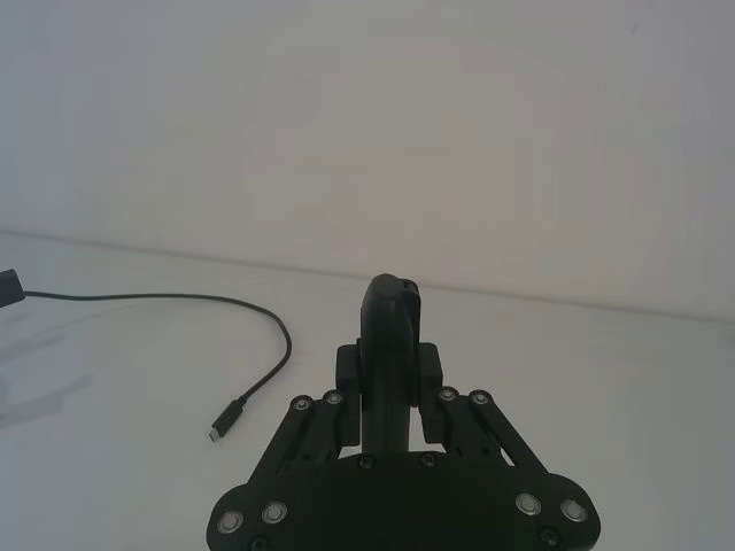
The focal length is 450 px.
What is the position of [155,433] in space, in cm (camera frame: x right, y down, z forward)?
(-15.2, 11.2, 31.8)

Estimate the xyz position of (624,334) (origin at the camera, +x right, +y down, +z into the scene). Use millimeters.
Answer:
(262, 61, 461)

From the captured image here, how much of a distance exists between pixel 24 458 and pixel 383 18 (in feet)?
1.608

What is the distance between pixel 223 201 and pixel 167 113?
0.128m

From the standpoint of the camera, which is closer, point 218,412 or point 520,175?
point 218,412

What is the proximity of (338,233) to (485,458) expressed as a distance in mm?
489

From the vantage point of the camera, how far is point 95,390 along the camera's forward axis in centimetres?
35.6

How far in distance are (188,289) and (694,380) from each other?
522mm

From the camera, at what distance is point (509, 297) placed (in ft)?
1.864

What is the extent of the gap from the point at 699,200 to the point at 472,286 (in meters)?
0.262

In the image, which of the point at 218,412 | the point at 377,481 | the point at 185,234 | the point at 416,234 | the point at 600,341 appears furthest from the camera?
the point at 185,234

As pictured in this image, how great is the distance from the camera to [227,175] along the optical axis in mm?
590

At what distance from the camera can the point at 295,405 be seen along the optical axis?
0.149m

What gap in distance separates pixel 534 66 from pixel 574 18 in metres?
0.053

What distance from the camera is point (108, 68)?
0.557 meters

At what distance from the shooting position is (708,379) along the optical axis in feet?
1.294

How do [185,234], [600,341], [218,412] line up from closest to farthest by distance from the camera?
[218,412] → [600,341] → [185,234]

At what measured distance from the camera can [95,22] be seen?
535 millimetres

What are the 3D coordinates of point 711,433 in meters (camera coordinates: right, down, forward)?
(0.255, 0.118, 0.333)

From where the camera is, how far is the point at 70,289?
52.2 cm

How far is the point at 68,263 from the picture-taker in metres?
0.587

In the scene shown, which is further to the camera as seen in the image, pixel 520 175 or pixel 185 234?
pixel 185 234

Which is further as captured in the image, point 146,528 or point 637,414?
point 637,414
